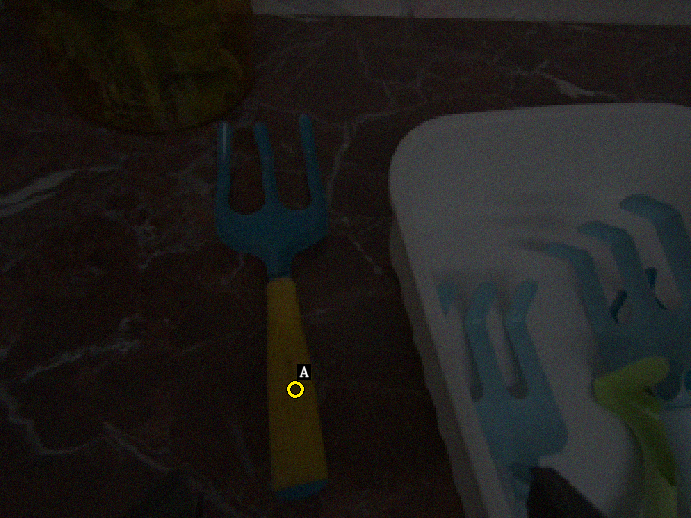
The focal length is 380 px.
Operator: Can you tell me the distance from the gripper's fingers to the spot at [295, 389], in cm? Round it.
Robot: 9 cm away.
